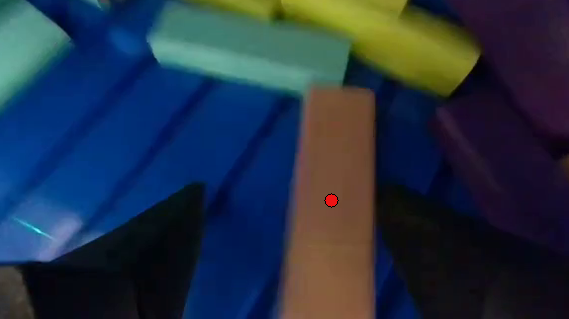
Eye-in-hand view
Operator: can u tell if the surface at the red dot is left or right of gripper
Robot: right
